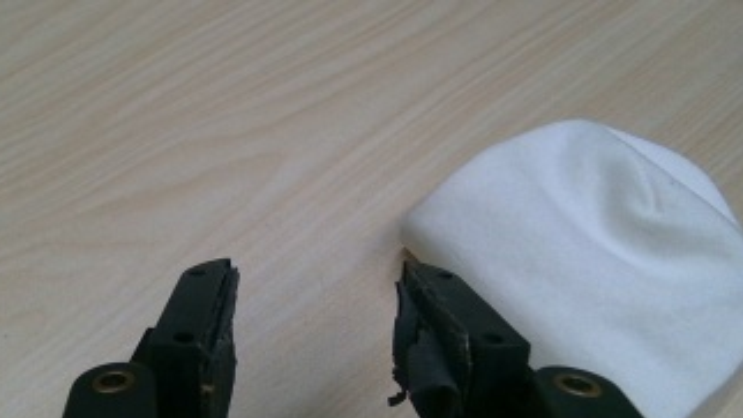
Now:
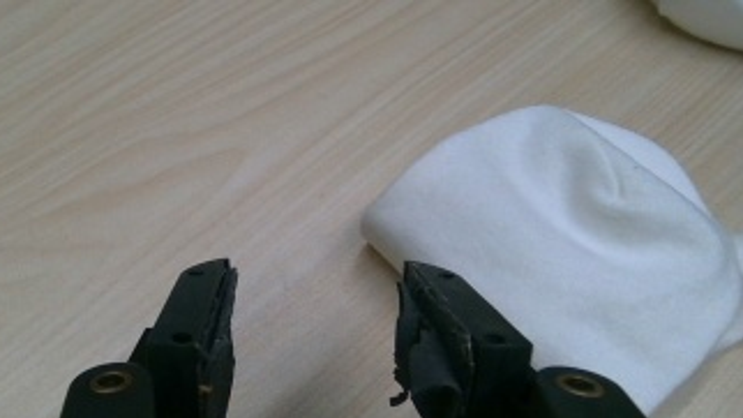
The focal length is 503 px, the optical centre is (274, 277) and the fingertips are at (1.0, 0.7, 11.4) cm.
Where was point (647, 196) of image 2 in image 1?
[683, 211]
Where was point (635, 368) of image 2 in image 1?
[669, 376]
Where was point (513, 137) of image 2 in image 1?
[550, 150]
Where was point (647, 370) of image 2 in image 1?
[681, 379]
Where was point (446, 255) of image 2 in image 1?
[485, 262]
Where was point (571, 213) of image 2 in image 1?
[607, 225]
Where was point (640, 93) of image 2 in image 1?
[670, 110]
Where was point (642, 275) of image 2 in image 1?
[678, 287]
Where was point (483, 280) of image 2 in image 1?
[521, 287]
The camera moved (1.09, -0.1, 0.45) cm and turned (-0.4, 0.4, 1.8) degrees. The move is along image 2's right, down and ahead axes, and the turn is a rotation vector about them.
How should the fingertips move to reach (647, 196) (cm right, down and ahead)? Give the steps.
Same point in image 1: (683, 211)
Lens distortion: small
Corrected for the turn = (683, 211) rotated by (0.4, -0.4, -1.8) degrees = (675, 195)
Disparity in x = 675 - 647 = 28 px
Pixels from centre = 675 - 274 = 401 px
Depth = (focal length * move right - pixels from centre * move ahead) / disparity = (503 * 1.09 - 401 * 0.45) / 28 = (548.27 - 180.45) / 28 = 367.82 / 28 = 13.1 cm
Right of the camera = (x - centre x) * depth / focal length = (647 - 274) * 13.1 / 503 = 9.7 cm
Down from the camera = (y - centre y) * depth / focal length = (196 - 277) * 13.1 / 503 = -2.1 cm
From the fingertips = (right, down, depth) - fingertips = (9.7, -2.1, 13.1) - (1.0, 0.7, 11.4) = (8.7, -2.8, 1.7) cm
Would the fingertips close on that exact spot? no
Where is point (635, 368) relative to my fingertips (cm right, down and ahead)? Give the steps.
Same point in image 1: (669, 376)
Lens distortion: small
Corrected for the turn = (669, 376) rotated by (0.4, -0.4, -1.8) degrees = (666, 360)
Disparity in x = 666 - 635 = 31 px
Pixels from centre = 666 - 274 = 392 px
Depth = (focal length * move right - pixels from centre * move ahead) / disparity = (503 * 1.09 - 392 * 0.45) / 31 = (548.27 - 176.4) / 31 = 371.87 / 31 = 12.0 cm
Right of the camera = (x - centre x) * depth / focal length = (635 - 274) * 12.0 / 503 = 8.6 cm
Down from the camera = (y - centre y) * depth / focal length = (368 - 277) * 12.0 / 503 = 2.2 cm
From the fingertips = (right, down, depth) - fingertips = (8.6, 2.2, 12.0) - (1.0, 0.7, 11.4) = (7.6, 1.5, 0.6) cm
Would the fingertips close on that exact spot? no
